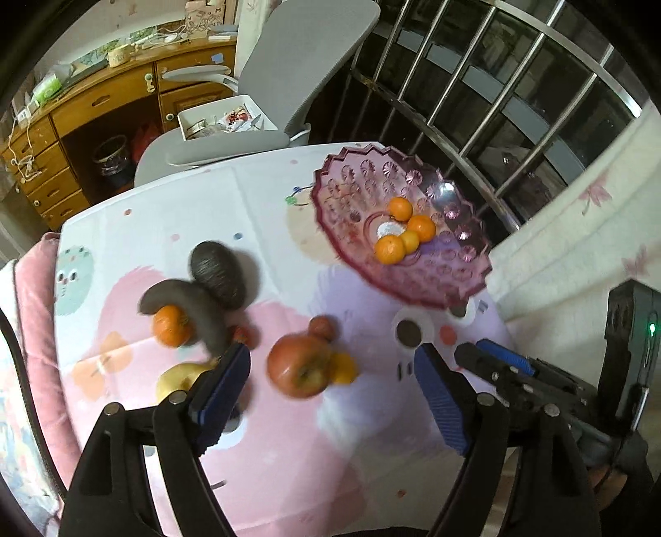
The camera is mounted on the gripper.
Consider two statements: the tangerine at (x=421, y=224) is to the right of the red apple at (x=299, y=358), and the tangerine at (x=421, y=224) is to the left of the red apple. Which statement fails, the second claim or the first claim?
the second claim

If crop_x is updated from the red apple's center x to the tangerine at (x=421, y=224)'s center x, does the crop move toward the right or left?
right

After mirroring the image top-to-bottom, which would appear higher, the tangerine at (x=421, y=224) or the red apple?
the red apple

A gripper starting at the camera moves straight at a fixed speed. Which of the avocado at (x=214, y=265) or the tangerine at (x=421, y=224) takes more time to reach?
the tangerine

